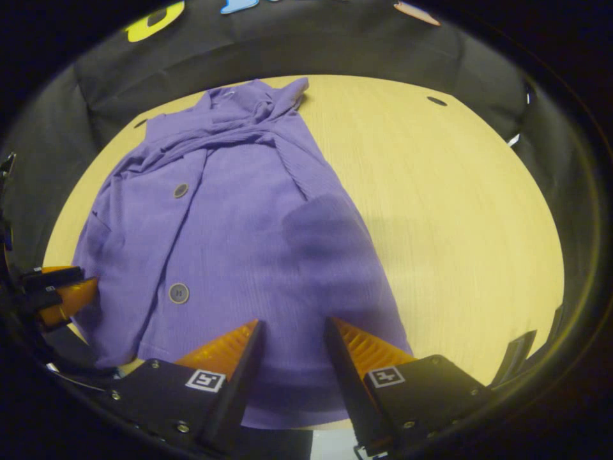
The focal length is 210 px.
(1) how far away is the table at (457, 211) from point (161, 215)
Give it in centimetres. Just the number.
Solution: 33.2
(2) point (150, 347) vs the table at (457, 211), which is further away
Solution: table at (457, 211)
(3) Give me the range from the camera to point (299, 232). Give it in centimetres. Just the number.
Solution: 16.7
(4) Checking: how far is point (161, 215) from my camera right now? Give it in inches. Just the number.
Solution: 7.5
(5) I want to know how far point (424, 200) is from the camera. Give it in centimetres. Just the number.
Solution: 19.2
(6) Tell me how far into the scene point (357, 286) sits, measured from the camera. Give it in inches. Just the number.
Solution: 5.5
